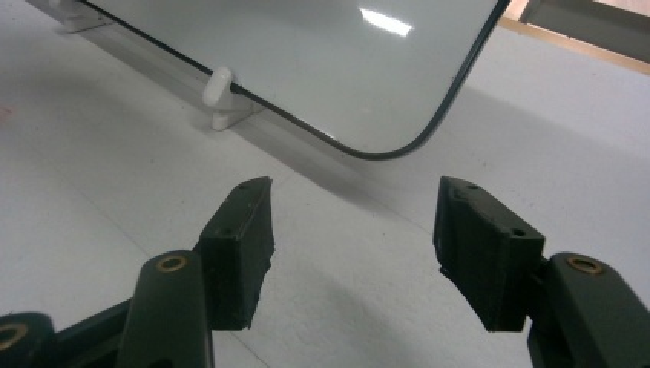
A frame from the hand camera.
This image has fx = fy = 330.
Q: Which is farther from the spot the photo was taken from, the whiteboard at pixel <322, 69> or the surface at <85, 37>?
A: the surface at <85, 37>
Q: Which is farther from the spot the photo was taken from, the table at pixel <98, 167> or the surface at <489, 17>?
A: the table at pixel <98, 167>
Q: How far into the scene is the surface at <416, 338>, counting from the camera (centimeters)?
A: 13.1 cm
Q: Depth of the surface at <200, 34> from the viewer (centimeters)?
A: 19.3 cm
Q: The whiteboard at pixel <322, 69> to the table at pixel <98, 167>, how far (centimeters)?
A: 12.6 cm
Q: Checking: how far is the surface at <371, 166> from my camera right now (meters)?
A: 0.192 m
